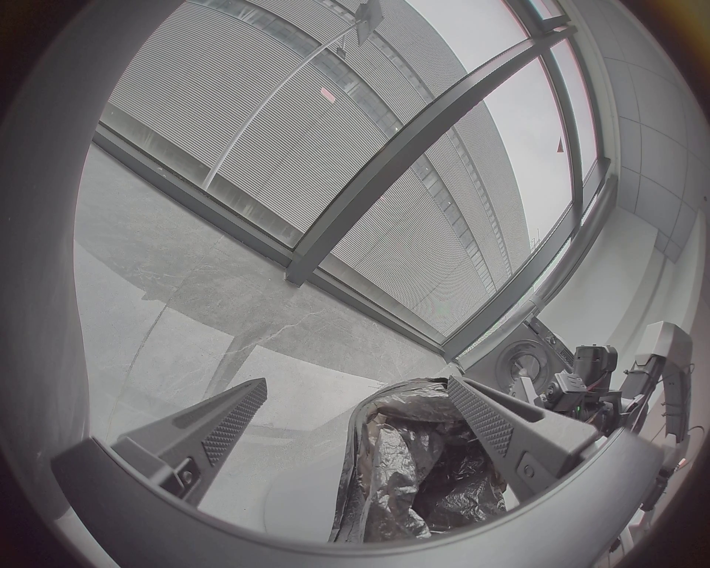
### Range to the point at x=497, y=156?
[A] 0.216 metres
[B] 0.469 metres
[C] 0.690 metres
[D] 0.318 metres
[C]

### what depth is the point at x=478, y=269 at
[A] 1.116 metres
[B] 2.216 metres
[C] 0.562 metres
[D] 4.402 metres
[A]

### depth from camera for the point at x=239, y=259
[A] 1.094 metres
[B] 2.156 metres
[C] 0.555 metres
[C]

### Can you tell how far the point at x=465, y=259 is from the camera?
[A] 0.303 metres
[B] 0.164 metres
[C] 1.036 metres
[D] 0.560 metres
[C]

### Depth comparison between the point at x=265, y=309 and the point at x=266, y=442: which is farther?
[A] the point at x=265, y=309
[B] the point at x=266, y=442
[A]

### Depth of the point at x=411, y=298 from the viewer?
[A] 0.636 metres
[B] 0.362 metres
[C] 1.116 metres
[C]

